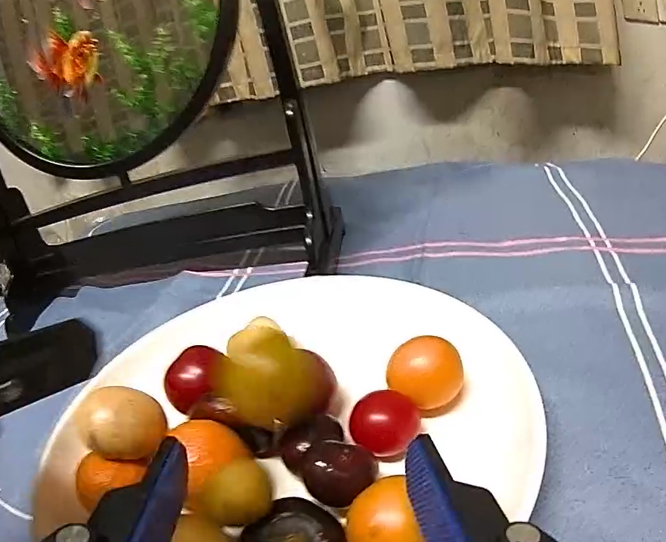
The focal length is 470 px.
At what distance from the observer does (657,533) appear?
13.1 centimetres

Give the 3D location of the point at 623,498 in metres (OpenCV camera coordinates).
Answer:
(0.126, 0.091, 0.151)

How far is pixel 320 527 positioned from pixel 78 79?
402 millimetres

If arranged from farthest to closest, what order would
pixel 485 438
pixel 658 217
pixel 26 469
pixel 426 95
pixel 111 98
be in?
pixel 426 95, pixel 111 98, pixel 658 217, pixel 26 469, pixel 485 438

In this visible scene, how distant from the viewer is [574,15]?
0.67 metres

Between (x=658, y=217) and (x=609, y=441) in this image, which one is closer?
(x=609, y=441)

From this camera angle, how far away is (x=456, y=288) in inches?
12.20

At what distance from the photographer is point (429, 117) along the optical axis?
944 millimetres

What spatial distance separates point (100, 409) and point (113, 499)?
0.375 feet

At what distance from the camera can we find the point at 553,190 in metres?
0.41

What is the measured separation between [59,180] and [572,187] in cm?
134.0

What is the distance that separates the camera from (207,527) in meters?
0.15

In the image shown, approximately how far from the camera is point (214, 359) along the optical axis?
245 mm

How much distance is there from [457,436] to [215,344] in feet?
0.55

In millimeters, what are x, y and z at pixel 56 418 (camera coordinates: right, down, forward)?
(-194, 99, 273)

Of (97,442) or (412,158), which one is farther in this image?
(412,158)

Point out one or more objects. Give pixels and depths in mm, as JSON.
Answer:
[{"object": "white plate", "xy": [502, 363], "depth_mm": 214}, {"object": "round goldfish screen", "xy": [101, 23], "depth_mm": 323}]

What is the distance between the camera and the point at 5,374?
9.0 cm
